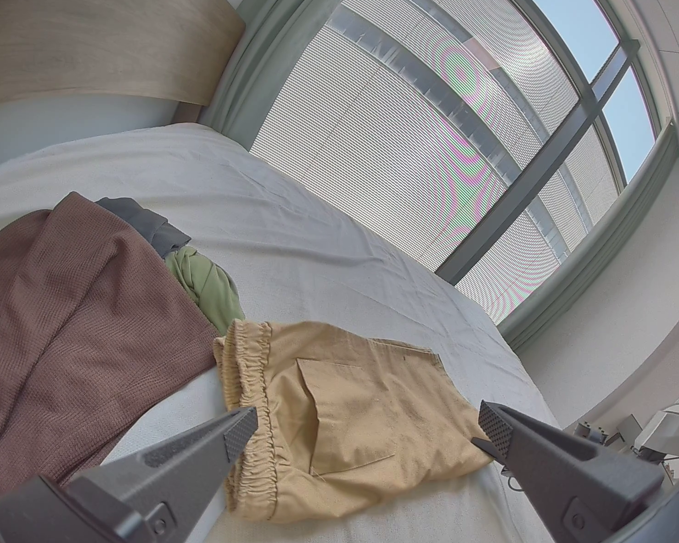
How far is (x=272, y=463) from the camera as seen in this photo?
0.12 meters

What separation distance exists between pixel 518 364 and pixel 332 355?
1.24 meters

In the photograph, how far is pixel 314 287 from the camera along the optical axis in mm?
456

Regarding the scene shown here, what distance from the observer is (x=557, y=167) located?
3.370ft

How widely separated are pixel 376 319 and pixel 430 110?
1.10 m

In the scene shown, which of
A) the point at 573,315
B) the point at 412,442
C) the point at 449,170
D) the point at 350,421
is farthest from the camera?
the point at 573,315

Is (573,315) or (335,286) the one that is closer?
(335,286)

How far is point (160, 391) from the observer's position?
0.483 feet

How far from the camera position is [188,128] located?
0.74m

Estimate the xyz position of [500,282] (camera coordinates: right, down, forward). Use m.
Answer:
(1.129, 0.063, 1.454)

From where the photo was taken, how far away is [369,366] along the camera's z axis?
0.27 metres

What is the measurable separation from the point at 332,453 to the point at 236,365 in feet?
0.34

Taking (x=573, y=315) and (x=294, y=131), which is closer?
(x=294, y=131)

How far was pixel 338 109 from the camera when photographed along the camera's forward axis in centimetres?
99.7

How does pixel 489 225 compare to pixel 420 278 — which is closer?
pixel 420 278

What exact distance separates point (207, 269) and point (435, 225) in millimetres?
1319

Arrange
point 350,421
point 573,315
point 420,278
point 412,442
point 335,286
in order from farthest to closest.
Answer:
point 573,315, point 420,278, point 335,286, point 412,442, point 350,421

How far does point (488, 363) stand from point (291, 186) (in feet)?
3.28

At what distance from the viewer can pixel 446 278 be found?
1433 millimetres

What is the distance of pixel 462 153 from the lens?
1.12m

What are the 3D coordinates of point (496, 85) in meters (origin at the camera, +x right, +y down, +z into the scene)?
(0.805, -1.022, 0.926)

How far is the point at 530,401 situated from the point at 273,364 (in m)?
1.02

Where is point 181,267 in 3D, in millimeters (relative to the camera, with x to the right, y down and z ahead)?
(-175, -6, 240)
